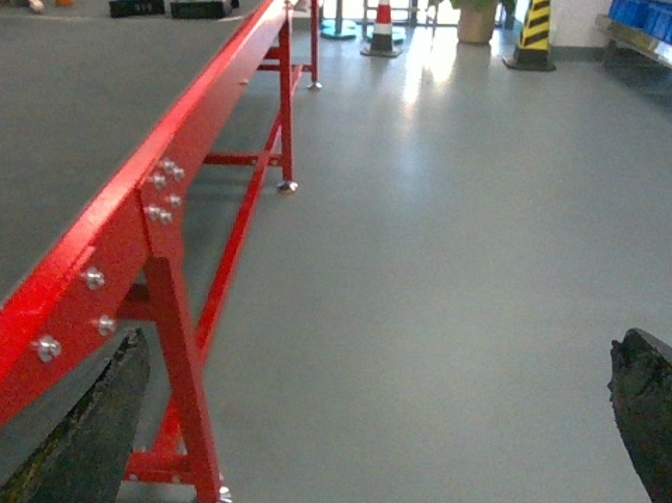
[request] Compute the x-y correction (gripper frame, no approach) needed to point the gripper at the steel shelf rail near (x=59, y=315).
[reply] left by 22.7cm; down by 22.4cm
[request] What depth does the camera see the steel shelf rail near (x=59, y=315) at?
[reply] roughly 45.3cm
